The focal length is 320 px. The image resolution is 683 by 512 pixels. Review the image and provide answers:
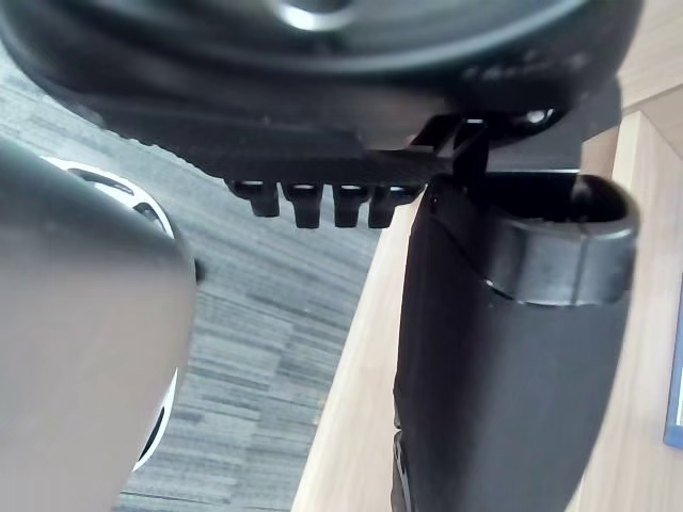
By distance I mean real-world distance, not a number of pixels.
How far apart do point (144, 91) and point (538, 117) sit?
0.173 ft

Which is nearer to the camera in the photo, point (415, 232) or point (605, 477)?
point (415, 232)

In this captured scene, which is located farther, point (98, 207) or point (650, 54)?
point (650, 54)

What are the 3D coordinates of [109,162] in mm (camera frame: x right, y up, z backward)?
(-388, 175, -505)

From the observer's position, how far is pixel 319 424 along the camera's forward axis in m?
0.628

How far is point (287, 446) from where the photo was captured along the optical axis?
600 mm

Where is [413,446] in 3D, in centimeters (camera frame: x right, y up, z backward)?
(1.1, -3.3, -6.1)

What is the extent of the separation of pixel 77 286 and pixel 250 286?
0.473m

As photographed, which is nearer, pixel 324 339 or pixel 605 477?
pixel 605 477

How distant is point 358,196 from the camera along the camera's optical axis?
0.110 metres

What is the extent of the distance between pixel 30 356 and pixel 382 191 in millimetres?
134

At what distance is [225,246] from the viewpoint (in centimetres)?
57.2

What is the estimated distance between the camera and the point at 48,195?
0.359 feet

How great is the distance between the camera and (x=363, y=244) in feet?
2.287

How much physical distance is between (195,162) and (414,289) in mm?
52

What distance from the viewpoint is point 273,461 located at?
0.588 m

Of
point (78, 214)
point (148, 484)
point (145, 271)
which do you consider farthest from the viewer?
point (148, 484)

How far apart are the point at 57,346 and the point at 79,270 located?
0.094 feet

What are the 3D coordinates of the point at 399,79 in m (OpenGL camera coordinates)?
(0.005, 0.023, -0.037)

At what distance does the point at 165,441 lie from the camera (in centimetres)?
51.7

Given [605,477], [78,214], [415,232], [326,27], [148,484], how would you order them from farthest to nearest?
[148,484], [605,477], [78,214], [415,232], [326,27]

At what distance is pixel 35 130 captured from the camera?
46.8cm

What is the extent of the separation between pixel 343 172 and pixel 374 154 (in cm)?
1.0
